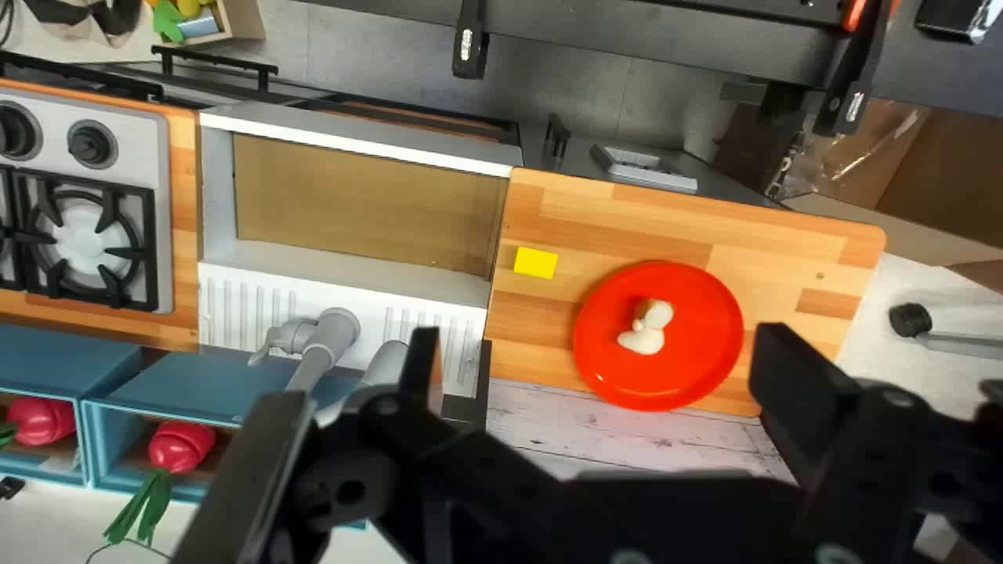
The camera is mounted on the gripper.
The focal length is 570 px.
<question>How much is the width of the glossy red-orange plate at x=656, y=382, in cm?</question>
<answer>18.5 cm</answer>
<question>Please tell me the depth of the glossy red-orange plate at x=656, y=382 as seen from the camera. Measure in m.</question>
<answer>0.670 m</answer>
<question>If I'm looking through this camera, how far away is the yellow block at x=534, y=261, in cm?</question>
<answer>62.2 cm</answer>
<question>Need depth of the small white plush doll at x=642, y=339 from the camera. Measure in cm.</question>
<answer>63.7 cm</answer>
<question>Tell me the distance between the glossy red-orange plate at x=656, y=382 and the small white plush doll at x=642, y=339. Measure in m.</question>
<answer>0.067 m</answer>
